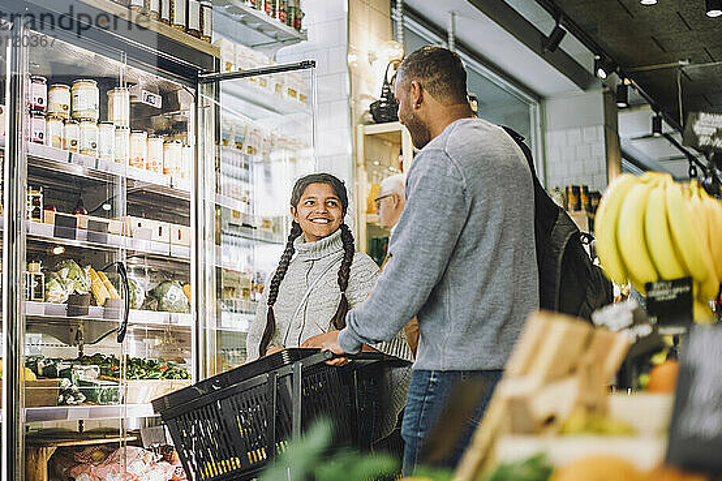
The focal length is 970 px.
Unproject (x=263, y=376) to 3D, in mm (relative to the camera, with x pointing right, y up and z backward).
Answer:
(-255, -355, -2547)

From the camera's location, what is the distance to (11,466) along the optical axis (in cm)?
333

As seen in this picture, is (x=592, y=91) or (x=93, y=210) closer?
(x=93, y=210)

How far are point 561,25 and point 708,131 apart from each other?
18.9 ft

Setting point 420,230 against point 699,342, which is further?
point 420,230

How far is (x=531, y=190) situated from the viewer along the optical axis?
217cm

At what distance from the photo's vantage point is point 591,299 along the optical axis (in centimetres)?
218

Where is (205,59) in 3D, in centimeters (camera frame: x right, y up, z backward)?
(-72, 84, -450)

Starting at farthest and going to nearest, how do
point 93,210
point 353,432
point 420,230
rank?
point 93,210 → point 353,432 → point 420,230

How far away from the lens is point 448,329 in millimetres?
2057

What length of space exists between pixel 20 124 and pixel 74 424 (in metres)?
1.23

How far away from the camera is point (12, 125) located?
11.2ft

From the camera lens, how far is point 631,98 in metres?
10.7

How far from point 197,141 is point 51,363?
4.25ft

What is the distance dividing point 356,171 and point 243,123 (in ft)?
3.83

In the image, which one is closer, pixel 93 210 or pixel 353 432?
pixel 353 432

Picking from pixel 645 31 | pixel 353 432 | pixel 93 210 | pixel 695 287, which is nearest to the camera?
pixel 695 287

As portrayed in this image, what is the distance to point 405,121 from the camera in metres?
2.32

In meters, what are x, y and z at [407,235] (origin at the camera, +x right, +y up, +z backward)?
(0.10, 0.01, -2.03)

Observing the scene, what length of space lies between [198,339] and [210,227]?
1.68ft

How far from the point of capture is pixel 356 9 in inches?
234

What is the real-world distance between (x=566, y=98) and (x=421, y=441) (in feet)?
27.8

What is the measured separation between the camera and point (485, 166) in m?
2.07
